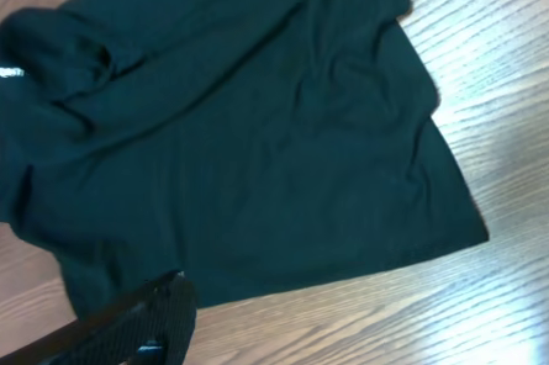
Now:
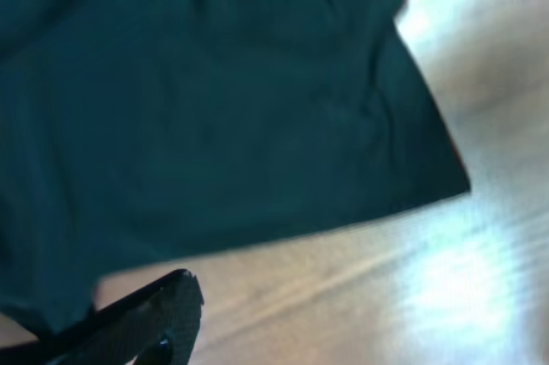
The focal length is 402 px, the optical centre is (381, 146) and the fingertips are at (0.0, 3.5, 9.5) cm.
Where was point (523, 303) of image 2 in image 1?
[536, 337]
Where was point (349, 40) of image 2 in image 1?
[400, 127]
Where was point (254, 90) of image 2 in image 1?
[330, 161]
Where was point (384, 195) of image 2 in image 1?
[422, 240]
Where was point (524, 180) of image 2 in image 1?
[530, 231]
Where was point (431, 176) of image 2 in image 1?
[457, 225]
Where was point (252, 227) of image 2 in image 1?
[317, 268]
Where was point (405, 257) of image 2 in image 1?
[437, 295]
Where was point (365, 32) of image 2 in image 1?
[411, 122]
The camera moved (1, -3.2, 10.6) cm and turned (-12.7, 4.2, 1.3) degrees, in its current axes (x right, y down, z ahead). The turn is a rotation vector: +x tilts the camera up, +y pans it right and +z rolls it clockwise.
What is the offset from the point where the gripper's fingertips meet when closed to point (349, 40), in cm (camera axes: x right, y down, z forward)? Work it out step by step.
Same point in image 1: (400, 127)
Lens distortion: small
Corrected for the turn = (400, 127) rotated by (12.7, -4.2, -1.3) degrees = (369, 35)
Shift in x = 369 - 349 = 20 px
Pixels from centre = 369 - 381 = -12 px
Depth = (focal length * move right - pixels from centre * move ahead) / shift = (402 * 1 - (-12) * 10.6) / 20 = (402 - (-127.2)) / 20 = 529.2 / 20 = 26.5 cm
Right of the camera = (x - centre x) * depth / focal length = (349 - 381) * 26.5 / 402 = -2.1 cm
Down from the camera = (y - centre y) * depth / focal length = (40 - 146) * 26.5 / 402 = -7.0 cm
Offset = (right, down, depth) - fingertips = (-2.1, -7.0, 26.5) - (0.0, 3.5, 9.5) = (-2.1, -10.5, 17.0) cm
Is that point where the fingertips would close? no
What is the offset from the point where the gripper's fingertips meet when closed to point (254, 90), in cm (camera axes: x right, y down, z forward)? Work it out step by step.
Same point in image 1: (330, 161)
Lens distortion: small
Corrected for the turn = (330, 161) rotated by (12.7, -4.2, -1.3) degrees = (298, 72)
Shift in x = 298 - 254 = 44 px
Pixels from centre = 298 - 381 = -83 px
Depth = (focal length * move right - pixels from centre * move ahead) / shift = (402 * 1 - (-83) * 10.6) / 44 = (402 - (-879.8)) / 44 = 1281.8 / 44 = 29.1 cm
Right of the camera = (x - centre x) * depth / focal length = (254 - 381) * 29.1 / 402 = -9.2 cm
Down from the camera = (y - centre y) * depth / focal length = (90 - 146) * 29.1 / 402 = -4.1 cm
Offset = (right, down, depth) - fingertips = (-9.2, -4.1, 29.1) - (0.0, 3.5, 9.5) = (-9.2, -7.6, 19.6) cm
Is that point where the fingertips would close? no
